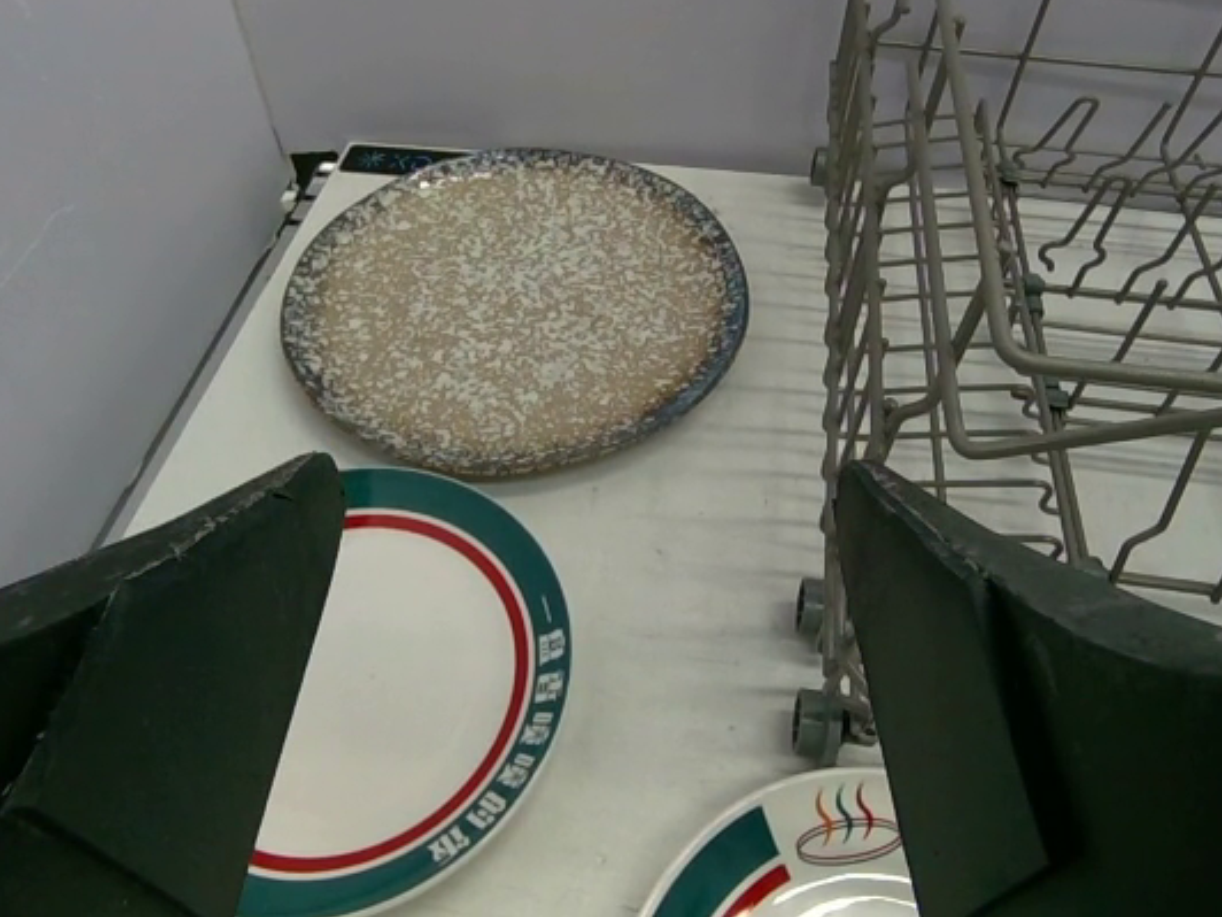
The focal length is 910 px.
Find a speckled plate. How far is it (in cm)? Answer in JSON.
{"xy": [513, 311], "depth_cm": 54.1}
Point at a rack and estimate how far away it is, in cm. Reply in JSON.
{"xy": [1101, 288], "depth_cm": 55.0}
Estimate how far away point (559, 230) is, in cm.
59.2
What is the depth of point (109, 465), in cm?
48.9
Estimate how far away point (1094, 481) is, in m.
0.46
